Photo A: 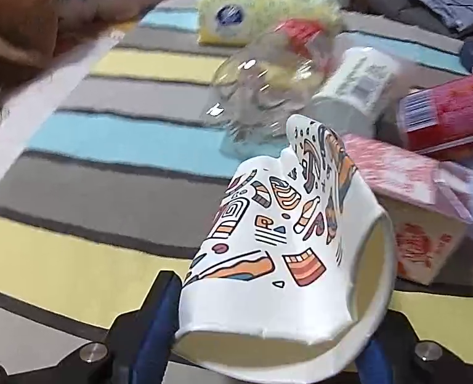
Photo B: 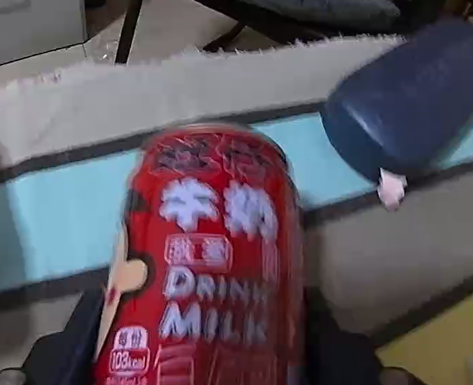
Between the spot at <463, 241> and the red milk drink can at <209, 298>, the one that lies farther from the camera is the spot at <463, 241>.
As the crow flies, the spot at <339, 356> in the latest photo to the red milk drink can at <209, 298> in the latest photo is 31 mm.
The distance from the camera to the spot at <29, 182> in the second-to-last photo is 210 mm.
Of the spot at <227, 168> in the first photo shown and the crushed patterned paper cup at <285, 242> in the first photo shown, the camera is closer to the crushed patterned paper cup at <285, 242> in the first photo shown.
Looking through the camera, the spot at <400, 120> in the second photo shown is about 154 mm away.
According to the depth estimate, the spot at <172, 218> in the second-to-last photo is 196 mm from the camera.
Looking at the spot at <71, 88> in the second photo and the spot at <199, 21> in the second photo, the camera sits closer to the spot at <71, 88> in the second photo.
